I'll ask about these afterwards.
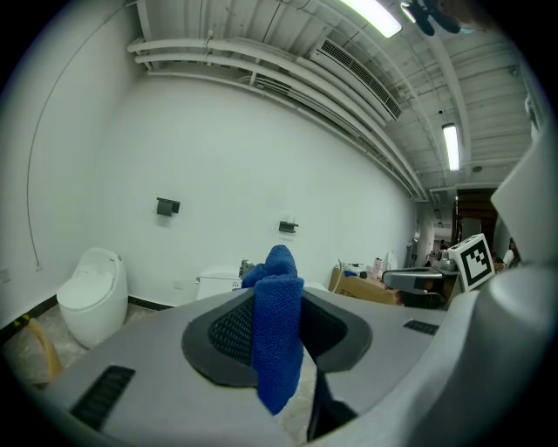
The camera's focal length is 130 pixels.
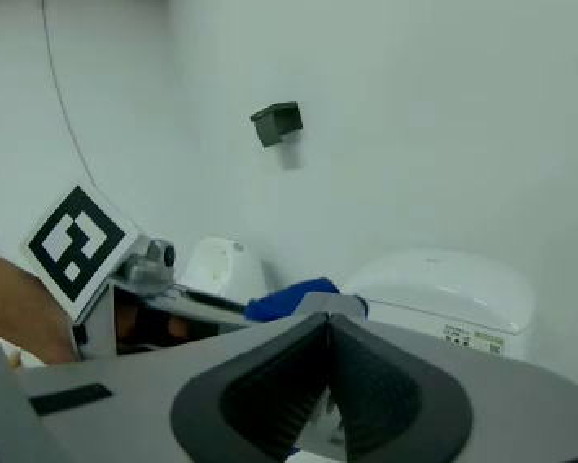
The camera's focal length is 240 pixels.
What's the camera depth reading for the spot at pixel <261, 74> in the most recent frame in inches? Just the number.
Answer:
33.0
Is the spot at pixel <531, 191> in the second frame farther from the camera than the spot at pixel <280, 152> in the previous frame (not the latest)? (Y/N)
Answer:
N
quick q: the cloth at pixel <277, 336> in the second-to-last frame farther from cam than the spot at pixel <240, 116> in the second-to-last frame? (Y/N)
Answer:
N
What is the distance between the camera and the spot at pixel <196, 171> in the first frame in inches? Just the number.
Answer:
37.7
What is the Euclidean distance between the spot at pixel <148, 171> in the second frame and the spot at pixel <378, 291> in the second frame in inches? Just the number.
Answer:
61.8
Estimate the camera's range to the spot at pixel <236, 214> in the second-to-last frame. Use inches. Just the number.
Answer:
43.3
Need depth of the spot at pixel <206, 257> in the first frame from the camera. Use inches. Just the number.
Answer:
40.3
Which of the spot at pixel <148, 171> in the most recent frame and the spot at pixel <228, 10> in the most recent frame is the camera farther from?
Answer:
spot at pixel <148, 171> in the most recent frame
